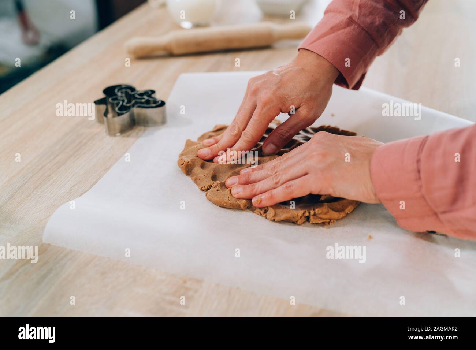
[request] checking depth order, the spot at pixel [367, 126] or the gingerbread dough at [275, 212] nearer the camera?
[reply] The gingerbread dough at [275, 212].
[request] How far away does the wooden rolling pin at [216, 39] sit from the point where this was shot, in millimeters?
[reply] 1172 millimeters.
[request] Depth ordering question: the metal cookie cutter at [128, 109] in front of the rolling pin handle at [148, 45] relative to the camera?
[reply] Yes.
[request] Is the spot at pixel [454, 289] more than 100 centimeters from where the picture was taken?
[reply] No.
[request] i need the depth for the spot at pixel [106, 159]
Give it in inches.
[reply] 34.1 inches.
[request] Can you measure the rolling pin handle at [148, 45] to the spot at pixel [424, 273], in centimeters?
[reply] 69.2 centimeters.
